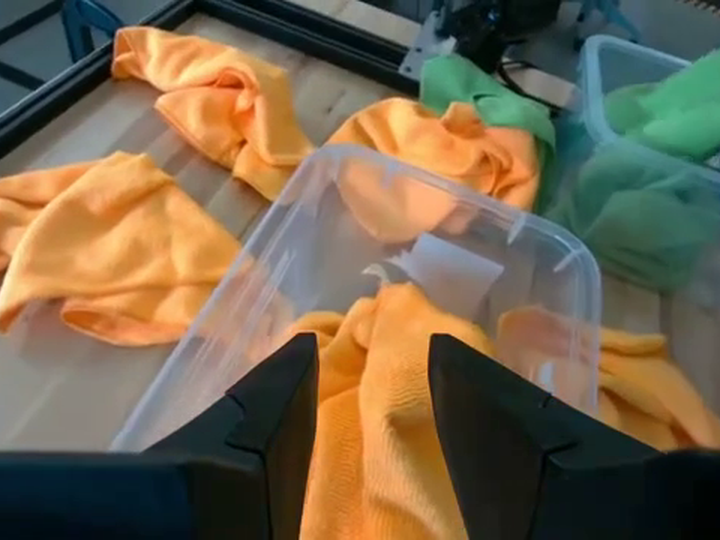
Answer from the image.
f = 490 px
How far away from the viewer does the point at [401, 450] sit?
Answer: 20.3 centimeters
Measure the point at [408, 81] to the point at [30, 278], straight line.
Answer: 47.0 centimeters
Work out which of the point at [30, 278] and the point at [678, 167] is closer to the camera.
Answer: The point at [30, 278]
Which sits further from the lens, the point at [485, 236] or the point at [408, 81]?
Answer: The point at [408, 81]
Depth reading at the point at [419, 446]?
Answer: 20.9 centimeters
Depth estimate for the point at [351, 366], please.
Answer: 28.7 centimeters
What's the spatial distance between the point at [401, 450] and the point at [351, 366]?
Answer: 8.9 centimeters
